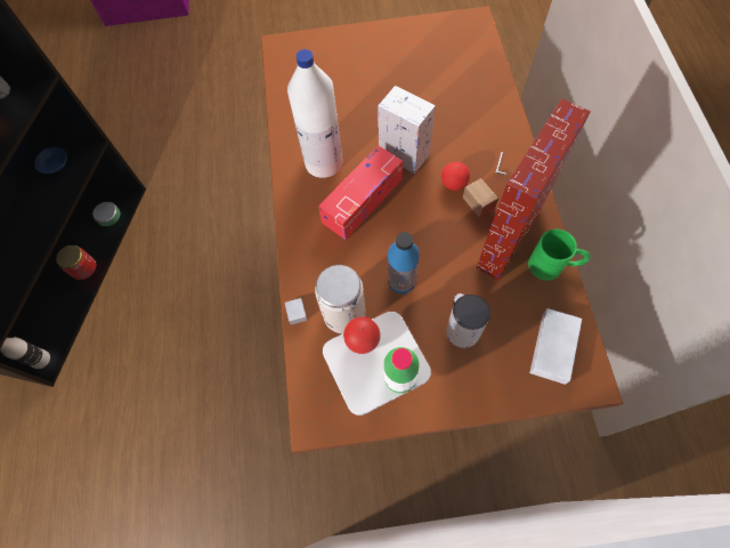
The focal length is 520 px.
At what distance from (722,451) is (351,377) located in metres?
1.24

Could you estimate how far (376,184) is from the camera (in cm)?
109.7

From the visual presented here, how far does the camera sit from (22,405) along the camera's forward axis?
63.83 inches

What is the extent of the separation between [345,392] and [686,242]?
70.9 cm

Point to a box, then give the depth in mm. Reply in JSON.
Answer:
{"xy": [361, 192], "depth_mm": 1090}

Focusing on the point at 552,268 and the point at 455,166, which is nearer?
the point at 552,268

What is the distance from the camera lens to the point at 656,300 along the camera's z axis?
1130mm

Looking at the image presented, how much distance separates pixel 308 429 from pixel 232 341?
0.79 meters

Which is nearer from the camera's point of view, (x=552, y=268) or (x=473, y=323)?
(x=473, y=323)

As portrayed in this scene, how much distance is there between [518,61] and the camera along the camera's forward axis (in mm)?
2122

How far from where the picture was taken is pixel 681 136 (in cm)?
97.3

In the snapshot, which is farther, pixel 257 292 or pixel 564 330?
pixel 257 292

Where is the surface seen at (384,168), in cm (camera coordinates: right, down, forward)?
(4.2, -22.4, 111.3)

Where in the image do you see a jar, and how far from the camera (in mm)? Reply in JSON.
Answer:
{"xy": [340, 296], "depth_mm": 909}

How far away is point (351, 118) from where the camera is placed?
4.142ft

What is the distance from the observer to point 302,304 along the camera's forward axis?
1.06m

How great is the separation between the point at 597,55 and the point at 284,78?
75.6 centimetres

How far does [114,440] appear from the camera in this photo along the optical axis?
61.72 inches

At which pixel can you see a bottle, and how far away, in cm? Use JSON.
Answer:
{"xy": [403, 264], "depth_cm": 94.9}

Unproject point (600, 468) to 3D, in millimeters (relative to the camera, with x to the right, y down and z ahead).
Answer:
(667, 550, 1482)
